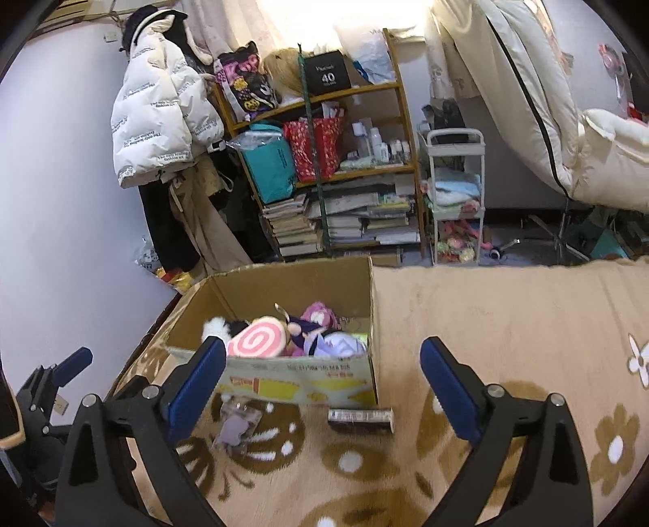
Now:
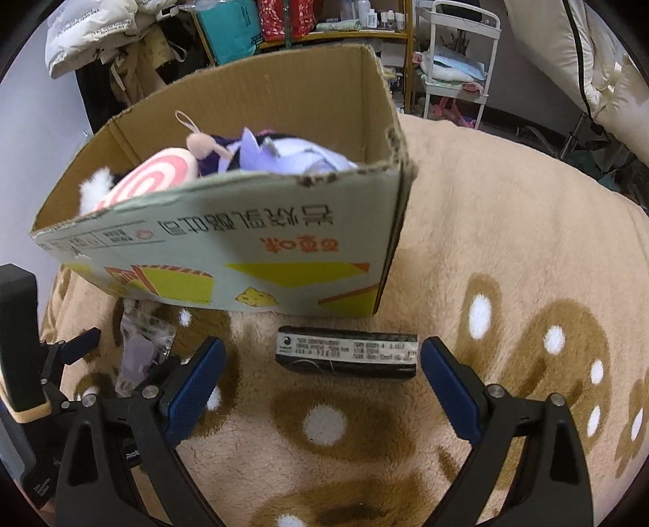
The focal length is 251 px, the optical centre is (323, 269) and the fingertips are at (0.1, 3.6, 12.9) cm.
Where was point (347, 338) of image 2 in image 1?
[359, 410]
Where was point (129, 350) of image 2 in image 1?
[228, 425]
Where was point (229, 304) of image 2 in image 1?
[301, 400]
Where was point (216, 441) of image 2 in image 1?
[286, 471]
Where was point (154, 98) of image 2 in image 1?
[243, 272]
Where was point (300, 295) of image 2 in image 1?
[339, 394]
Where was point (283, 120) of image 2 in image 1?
[324, 295]
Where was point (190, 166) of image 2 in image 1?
[282, 331]
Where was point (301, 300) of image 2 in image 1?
[339, 396]
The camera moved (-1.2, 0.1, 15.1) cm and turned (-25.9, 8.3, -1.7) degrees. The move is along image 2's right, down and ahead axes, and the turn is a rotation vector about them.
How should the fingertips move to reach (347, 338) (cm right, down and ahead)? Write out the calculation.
In image 1: (359, 410)
Lens distortion: too large to triangulate
Estimated depth ≈ 10.6 cm
Right of the camera = (x - centre x) * depth / focal length = (347 - 323) * 10.6 / 251 = 1.0 cm
Down from the camera = (y - centre y) * depth / focal length = (338 - 269) * 10.6 / 251 = 2.9 cm
From the fingertips = (right, down, depth) - fingertips = (1.0, 2.9, 10.6) - (0.1, 3.6, 12.9) = (0.9, -0.7, -2.3) cm
Would the fingertips close on that exact spot? maybe
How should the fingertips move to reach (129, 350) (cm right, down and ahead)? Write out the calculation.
In image 1: (228, 425)
Lens distortion: too large to triangulate
Estimated depth ≈ 14.6 cm
Right of the camera ≈ -15.3 cm
Down from the camera ≈ 6.4 cm
From the fingertips = (right, down, depth) - fingertips = (-15.3, 6.4, 14.6) - (0.1, 3.6, 12.9) = (-15.4, 2.8, 1.7) cm
Would the fingertips close on that exact spot? no
